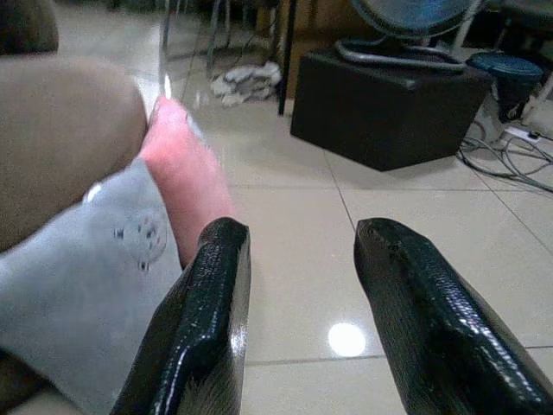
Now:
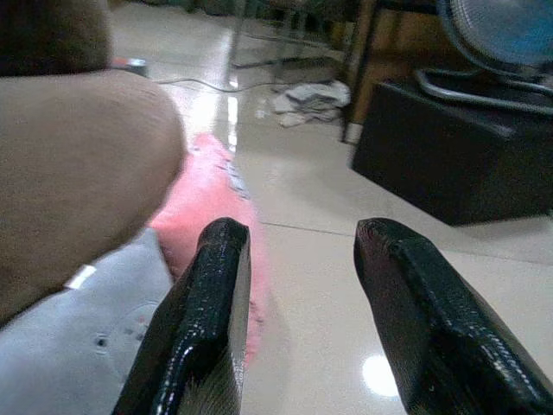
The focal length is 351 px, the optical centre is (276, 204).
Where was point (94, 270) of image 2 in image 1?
[100, 188]
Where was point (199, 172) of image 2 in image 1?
[167, 122]
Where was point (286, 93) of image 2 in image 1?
[222, 76]
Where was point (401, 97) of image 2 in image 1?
[326, 64]
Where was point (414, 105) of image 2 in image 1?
[337, 70]
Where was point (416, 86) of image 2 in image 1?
[336, 53]
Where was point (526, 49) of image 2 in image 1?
[418, 16]
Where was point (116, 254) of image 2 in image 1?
[116, 175]
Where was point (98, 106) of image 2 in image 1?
[63, 75]
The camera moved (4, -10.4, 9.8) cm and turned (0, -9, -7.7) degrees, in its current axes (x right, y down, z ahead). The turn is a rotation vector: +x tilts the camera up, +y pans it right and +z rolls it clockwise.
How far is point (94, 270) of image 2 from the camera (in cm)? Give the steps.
Same point in image 1: (100, 188)
Lens distortion: small
Corrected for the turn = (100, 188) rotated by (0, 9, 7.7) degrees = (168, 171)
Shift in y = 171 - 270 = -99 px
Pixels from centre = 171 - 204 = -33 px
Depth = (focal length × move down - pixels from centre × move ahead) / shift = (351 × (-10.4) - (-33) × 9.8) / (-99) = (-3650.4 - (-323.4)) / (-99) = -3327 / (-99) = 33.6 cm
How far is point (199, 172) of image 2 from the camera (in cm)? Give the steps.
Same point in image 1: (167, 122)
Lens distortion: small
Corrected for the turn = (167, 122) rotated by (0, 9, 7.7) degrees = (236, 115)
Shift in y = 115 - 172 = -57 px
Pixels from centre = 115 - 204 = -89 px
Depth = (focal length × move down - pixels from centre × move ahead) / shift = (351 × (-10.4) - (-89) × 9.8) / (-57) = (-3650.4 - (-872.2)) / (-57) = -2778.2 / (-57) = 48.7 cm
